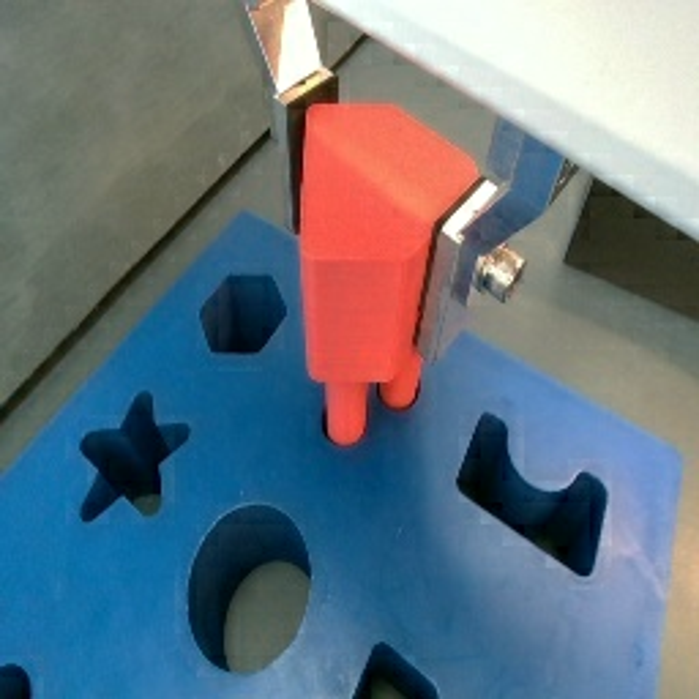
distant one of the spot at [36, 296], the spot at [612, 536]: The spot at [36, 296]
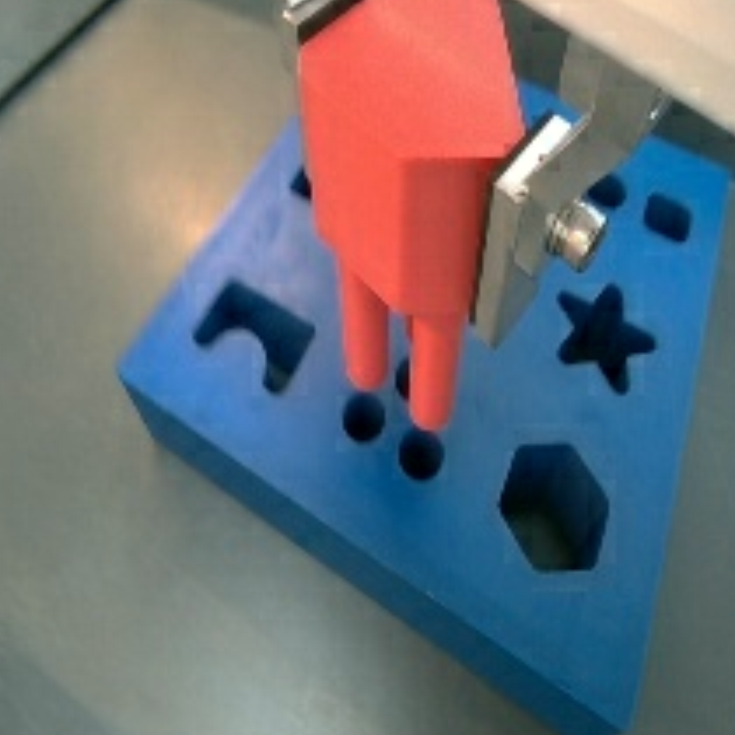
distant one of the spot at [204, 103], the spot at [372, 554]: The spot at [204, 103]
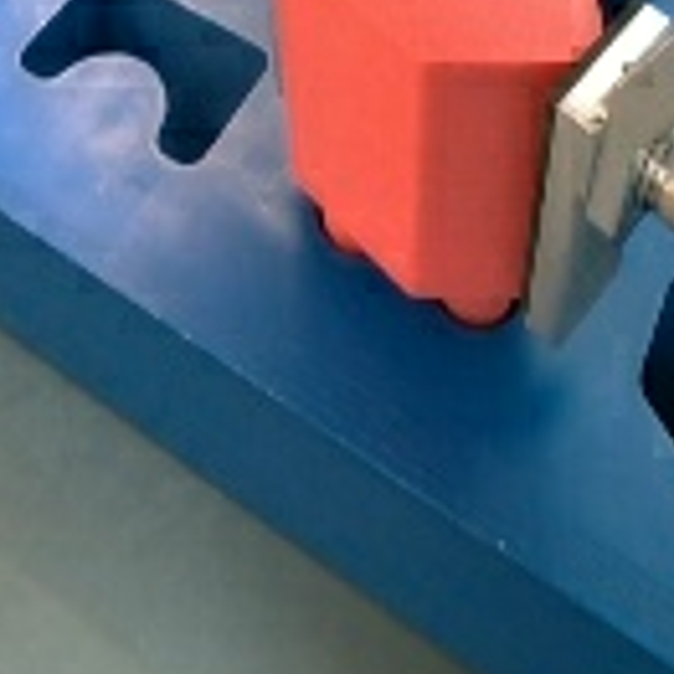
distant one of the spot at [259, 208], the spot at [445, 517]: The spot at [259, 208]
